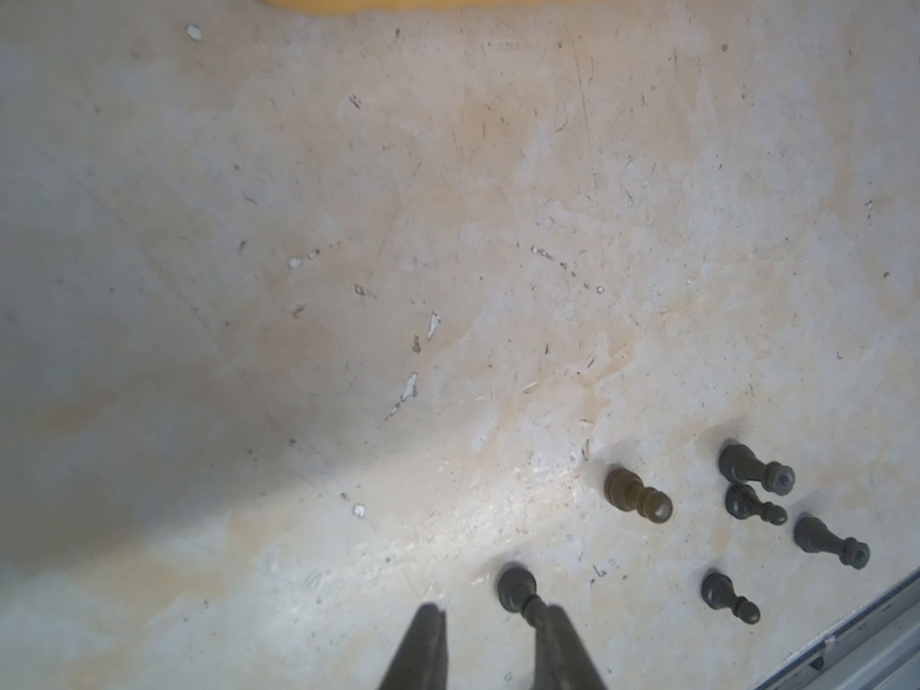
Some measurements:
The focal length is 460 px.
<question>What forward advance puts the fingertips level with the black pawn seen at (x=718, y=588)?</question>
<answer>Estimated 79 mm.</answer>
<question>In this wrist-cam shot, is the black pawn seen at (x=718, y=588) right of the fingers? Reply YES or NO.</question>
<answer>YES</answer>
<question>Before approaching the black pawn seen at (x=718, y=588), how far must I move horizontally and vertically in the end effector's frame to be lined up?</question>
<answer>Shift 112 mm to the right and 95 mm down.</answer>
